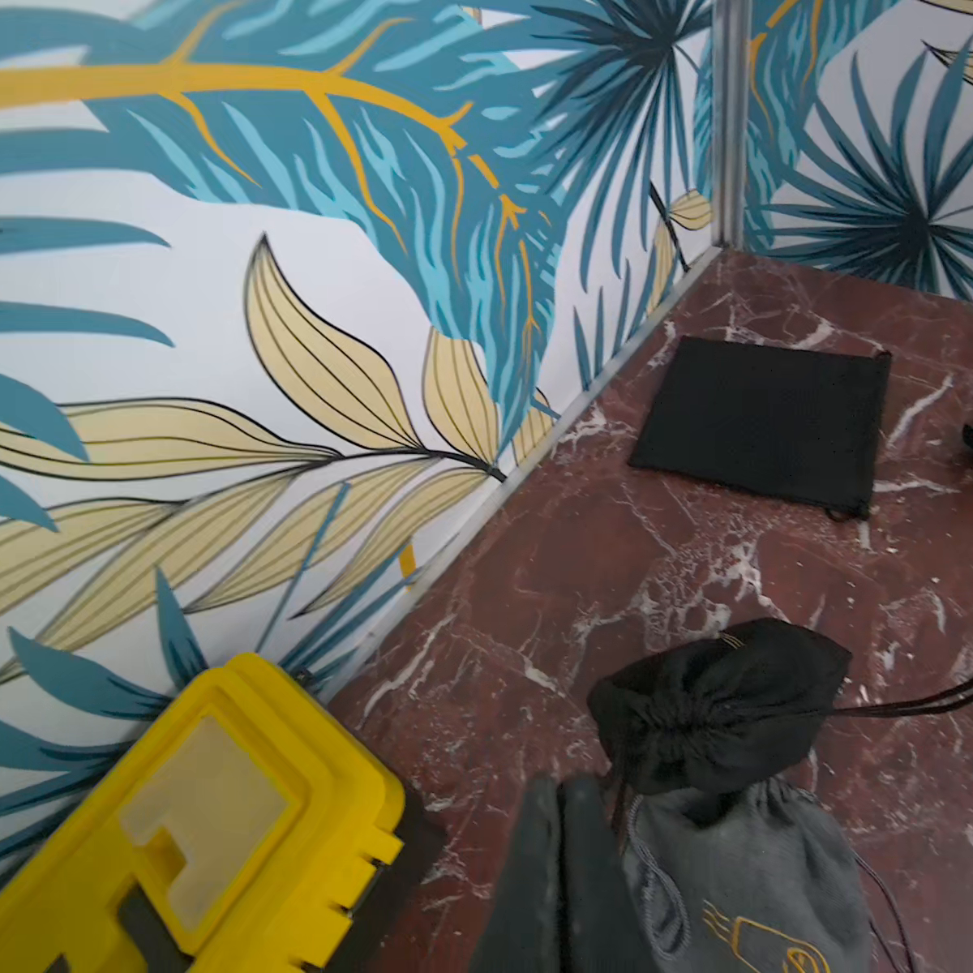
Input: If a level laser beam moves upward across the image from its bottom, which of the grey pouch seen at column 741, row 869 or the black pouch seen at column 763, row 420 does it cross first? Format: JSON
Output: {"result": "the grey pouch"}
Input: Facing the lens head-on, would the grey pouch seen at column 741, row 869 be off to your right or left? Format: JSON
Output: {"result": "left"}
